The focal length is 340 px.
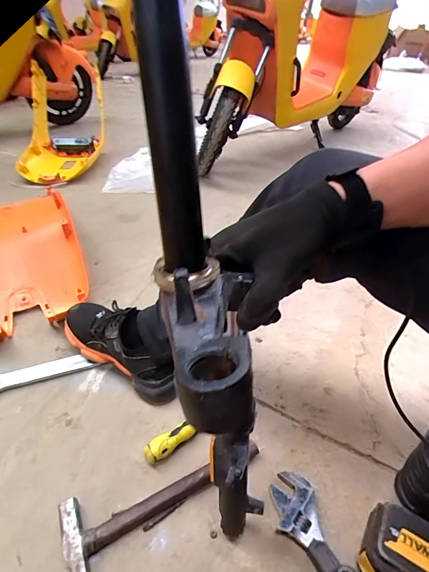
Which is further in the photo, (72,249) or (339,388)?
(72,249)

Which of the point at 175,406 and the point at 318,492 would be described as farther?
the point at 175,406

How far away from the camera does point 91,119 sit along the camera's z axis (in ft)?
7.405

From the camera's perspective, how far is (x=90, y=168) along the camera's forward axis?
4.681 ft

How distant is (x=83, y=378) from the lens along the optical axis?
2.053 ft

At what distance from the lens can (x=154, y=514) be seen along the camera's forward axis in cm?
44.8

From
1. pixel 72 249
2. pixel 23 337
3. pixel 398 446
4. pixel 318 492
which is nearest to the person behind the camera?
pixel 318 492

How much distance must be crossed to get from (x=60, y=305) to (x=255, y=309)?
62.7 centimetres

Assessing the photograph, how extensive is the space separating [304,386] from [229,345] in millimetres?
486

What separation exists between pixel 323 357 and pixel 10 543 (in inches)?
22.50

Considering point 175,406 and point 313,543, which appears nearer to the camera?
point 313,543

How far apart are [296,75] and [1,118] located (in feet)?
5.688

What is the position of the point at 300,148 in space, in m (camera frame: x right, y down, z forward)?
(0.466, -0.741, 1.818)

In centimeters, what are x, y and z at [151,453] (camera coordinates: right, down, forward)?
(-9.3, 24.5, 49.3)

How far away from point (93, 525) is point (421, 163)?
55.2 centimetres

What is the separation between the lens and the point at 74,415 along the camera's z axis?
57.1cm

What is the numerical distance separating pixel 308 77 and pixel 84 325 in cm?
156.6

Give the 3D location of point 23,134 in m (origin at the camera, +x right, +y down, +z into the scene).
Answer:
(-1.163, -0.921, 2.050)

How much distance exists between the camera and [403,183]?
28.5 centimetres

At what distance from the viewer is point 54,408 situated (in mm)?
581

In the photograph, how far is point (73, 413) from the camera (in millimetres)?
574

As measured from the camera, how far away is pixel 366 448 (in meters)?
0.535

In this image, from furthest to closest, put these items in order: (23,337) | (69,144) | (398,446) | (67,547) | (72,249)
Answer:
(69,144) > (72,249) > (23,337) > (398,446) > (67,547)
